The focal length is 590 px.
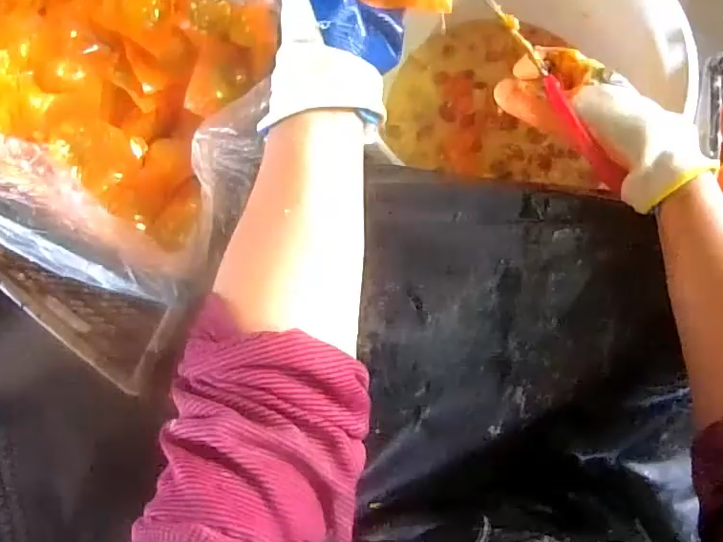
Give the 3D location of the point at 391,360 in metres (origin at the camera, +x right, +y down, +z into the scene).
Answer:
(0.019, 0.056, 0.367)

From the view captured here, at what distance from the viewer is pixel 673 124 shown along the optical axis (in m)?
0.330

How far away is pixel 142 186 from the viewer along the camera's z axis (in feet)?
1.812

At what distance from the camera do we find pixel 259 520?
0.215 m

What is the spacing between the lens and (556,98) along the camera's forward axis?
0.357 metres

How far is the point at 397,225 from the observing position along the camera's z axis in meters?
0.361

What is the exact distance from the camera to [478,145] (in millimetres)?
652

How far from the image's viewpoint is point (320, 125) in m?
0.325

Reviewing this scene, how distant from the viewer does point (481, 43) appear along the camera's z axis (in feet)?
2.149

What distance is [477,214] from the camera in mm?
354

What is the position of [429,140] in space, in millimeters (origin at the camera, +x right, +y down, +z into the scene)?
(79, -152, 673)

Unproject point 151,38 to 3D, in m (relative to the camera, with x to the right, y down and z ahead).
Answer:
(-0.219, -0.236, 0.543)
